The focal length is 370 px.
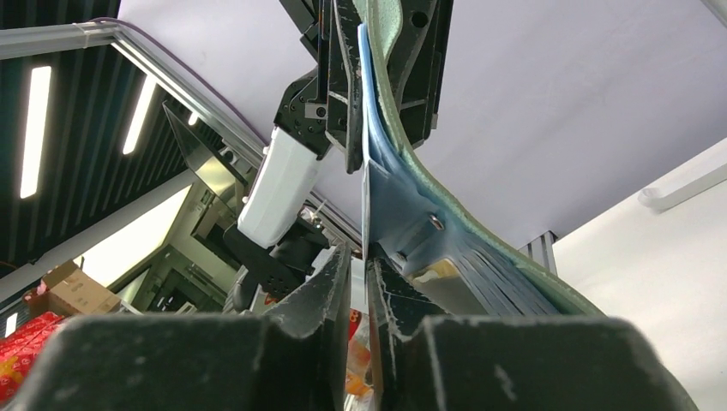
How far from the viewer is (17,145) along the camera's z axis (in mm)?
2418

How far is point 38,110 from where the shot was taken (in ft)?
7.48

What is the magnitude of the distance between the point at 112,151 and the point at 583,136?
3720 millimetres

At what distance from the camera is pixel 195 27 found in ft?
2.33

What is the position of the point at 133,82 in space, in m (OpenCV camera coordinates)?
(-1.796, -0.978, 2.891)

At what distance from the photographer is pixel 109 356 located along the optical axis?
3.2 cm

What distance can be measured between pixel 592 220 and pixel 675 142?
0.524 feet

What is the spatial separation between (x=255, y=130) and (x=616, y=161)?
0.67 m

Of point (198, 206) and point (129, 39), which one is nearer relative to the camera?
point (129, 39)

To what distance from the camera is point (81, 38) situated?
0.69m

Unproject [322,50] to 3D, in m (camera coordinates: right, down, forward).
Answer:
(-0.023, -0.091, 0.215)

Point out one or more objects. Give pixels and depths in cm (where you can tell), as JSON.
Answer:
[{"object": "tan card", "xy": [429, 271]}, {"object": "blue pockets", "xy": [446, 248], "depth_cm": 13.6}, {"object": "thin pale credit card", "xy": [363, 197]}]

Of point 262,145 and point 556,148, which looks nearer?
point 556,148

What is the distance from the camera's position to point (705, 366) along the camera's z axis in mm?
335

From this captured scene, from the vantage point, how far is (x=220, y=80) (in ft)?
2.48

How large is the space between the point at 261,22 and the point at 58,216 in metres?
3.59

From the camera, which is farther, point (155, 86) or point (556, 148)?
point (155, 86)

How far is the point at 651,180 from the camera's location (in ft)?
1.93
